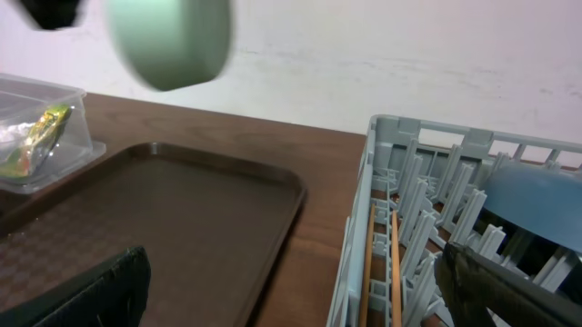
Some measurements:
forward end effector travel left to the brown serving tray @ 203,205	9.8 inches
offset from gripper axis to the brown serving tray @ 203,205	left by 4.4 inches / down by 5.4 inches
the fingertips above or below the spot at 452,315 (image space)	above
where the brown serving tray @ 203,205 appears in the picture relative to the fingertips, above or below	above
